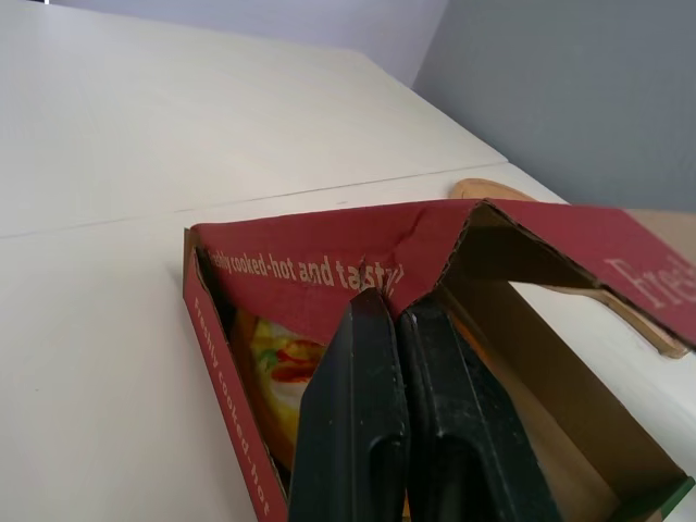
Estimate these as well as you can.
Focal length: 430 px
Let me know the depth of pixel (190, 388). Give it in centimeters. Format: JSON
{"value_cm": 21}

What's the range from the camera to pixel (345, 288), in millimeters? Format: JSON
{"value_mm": 112}

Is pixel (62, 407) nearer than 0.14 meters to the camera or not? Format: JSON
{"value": false}

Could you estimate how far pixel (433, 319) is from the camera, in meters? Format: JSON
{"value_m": 0.07}

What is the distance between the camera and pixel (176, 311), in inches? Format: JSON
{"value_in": 10}

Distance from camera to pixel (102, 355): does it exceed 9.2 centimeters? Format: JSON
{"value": true}

